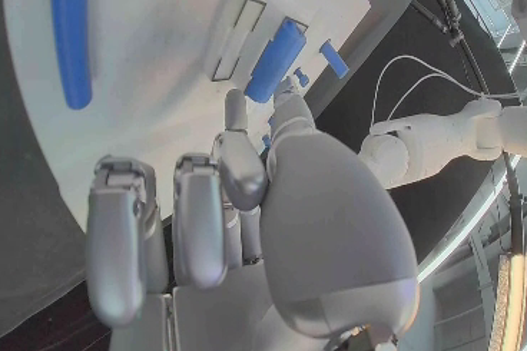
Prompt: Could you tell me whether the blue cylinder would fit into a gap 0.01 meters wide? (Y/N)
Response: N

